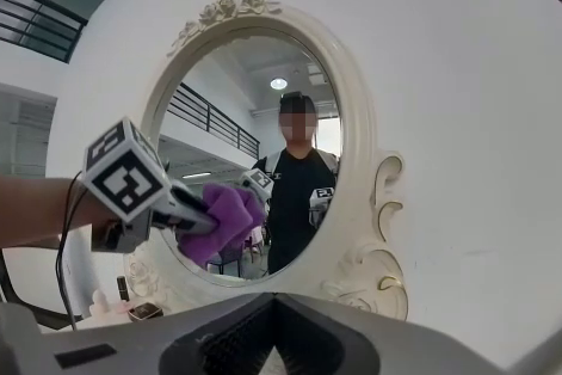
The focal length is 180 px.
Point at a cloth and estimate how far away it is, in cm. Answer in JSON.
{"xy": [236, 210], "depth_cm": 28.5}
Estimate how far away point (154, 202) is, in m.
0.18
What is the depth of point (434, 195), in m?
0.21
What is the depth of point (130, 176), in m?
0.14
